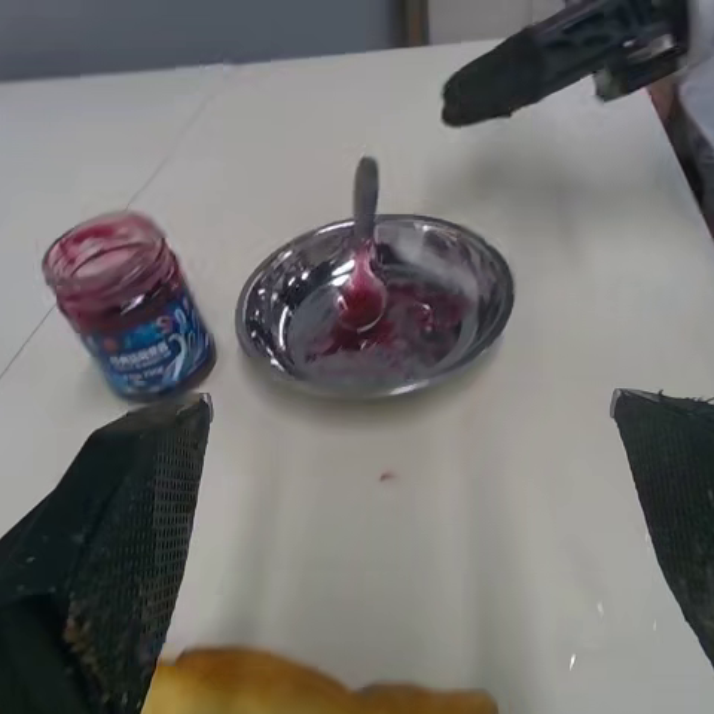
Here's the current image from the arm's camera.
Q: Which is farther away in this picture, the spoon near column 363, row 296 or the jar near column 113, row 274?
A: The spoon
Q: Tell me the actual length of the jar near column 113, row 274.
A: About 8.6 centimetres
Q: Check whether the jar near column 113, row 274 measures more than 10 centimetres from side to side. True or false?
A: False
